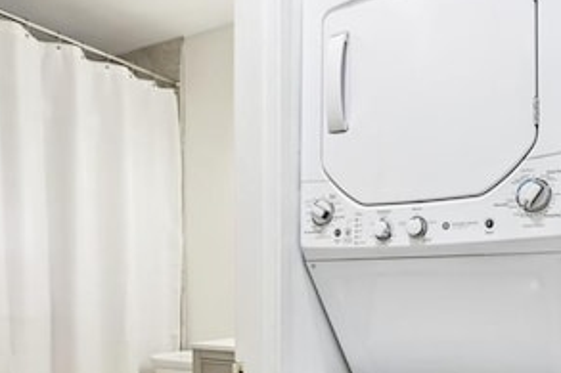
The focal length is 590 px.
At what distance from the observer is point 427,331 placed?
135 cm

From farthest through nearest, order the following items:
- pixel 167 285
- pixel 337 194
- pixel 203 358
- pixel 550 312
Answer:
1. pixel 167 285
2. pixel 203 358
3. pixel 337 194
4. pixel 550 312

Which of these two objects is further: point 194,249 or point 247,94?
point 194,249

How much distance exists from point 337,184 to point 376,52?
0.32 metres

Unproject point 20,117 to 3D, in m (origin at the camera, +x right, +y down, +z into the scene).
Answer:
(-1.09, -0.27, 2.78)

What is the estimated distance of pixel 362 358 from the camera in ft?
4.97

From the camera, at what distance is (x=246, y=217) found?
1.47 m

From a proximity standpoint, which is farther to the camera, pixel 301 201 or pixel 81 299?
pixel 81 299

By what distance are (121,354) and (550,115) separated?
2.45 meters

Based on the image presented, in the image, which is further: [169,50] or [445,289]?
[169,50]

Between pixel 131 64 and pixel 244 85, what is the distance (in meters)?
2.10

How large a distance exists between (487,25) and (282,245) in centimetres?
66

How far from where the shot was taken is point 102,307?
9.77ft

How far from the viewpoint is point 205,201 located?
3337 mm

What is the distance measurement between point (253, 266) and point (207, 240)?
1909 mm

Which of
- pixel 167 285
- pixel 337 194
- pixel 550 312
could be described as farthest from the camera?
pixel 167 285

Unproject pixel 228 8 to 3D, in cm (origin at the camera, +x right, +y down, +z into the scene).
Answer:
(-23, -85, 312)

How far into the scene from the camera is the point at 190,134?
3.45 m

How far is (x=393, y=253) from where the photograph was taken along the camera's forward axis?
4.35 ft

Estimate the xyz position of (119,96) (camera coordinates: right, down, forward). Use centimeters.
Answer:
(-78, -43, 322)

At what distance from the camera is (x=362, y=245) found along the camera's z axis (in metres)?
1.35

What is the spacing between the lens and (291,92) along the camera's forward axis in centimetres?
154

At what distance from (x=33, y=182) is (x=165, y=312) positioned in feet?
3.03
